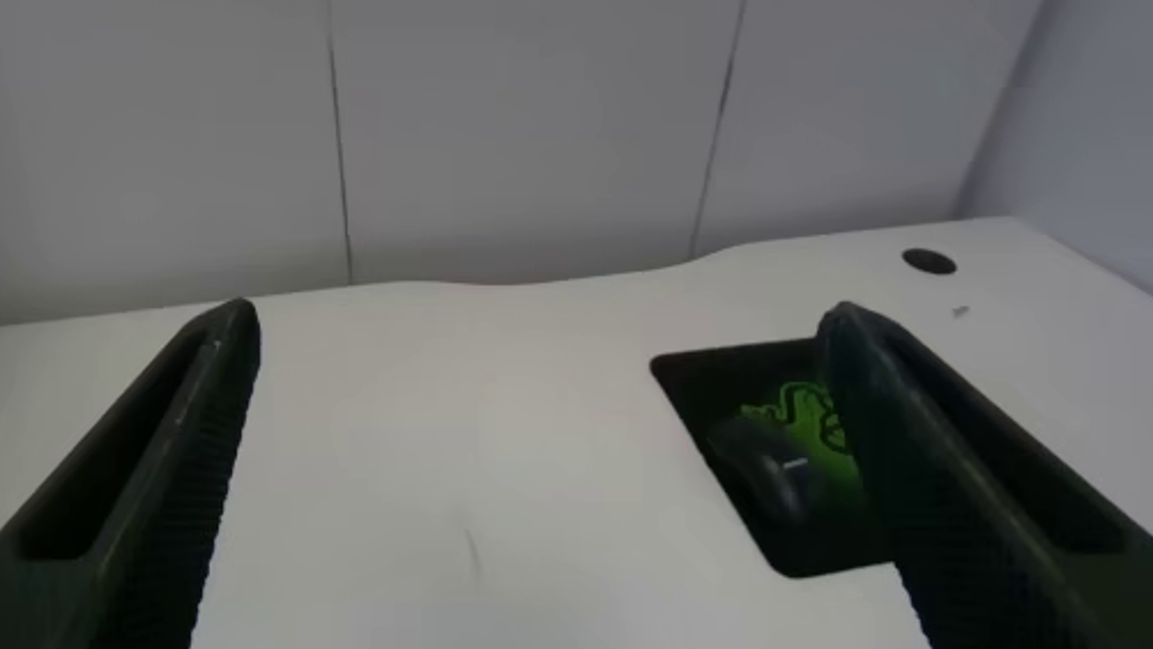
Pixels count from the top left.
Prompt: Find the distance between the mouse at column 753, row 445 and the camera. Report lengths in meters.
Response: Depth: 0.582 meters.

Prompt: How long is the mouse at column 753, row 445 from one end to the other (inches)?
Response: My estimate is 3.8 inches.

